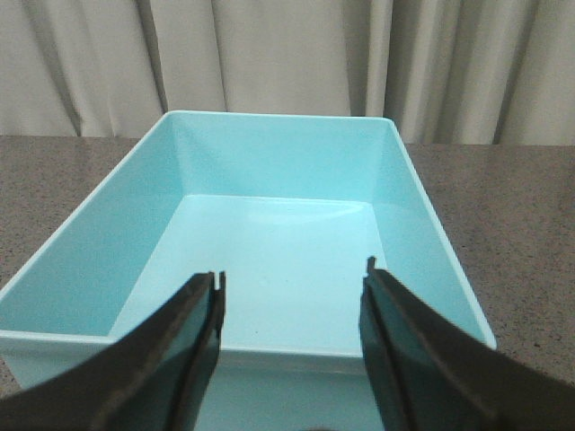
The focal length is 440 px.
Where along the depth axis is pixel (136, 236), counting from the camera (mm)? 379
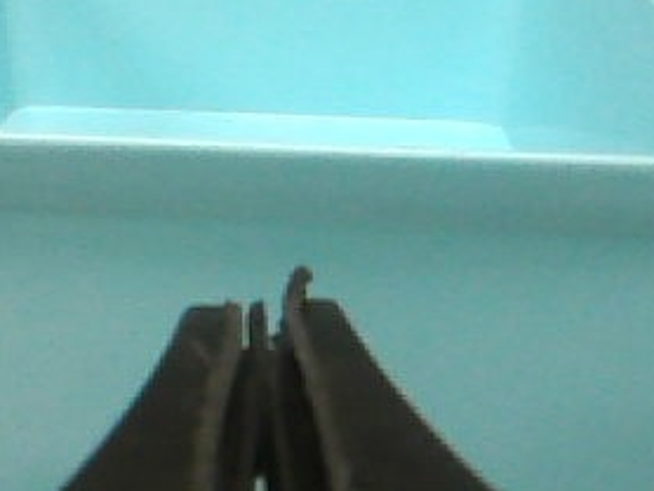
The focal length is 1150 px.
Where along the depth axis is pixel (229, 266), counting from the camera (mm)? 204
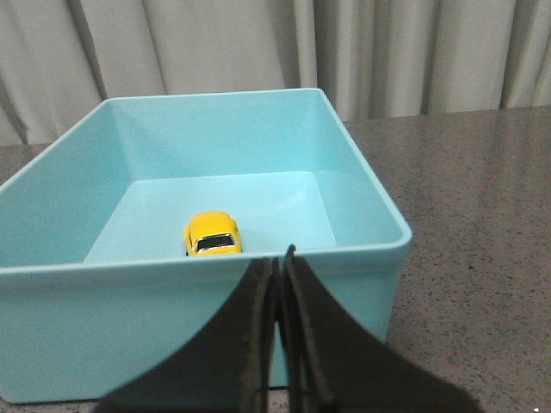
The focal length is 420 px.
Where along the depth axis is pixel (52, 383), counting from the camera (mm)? 232
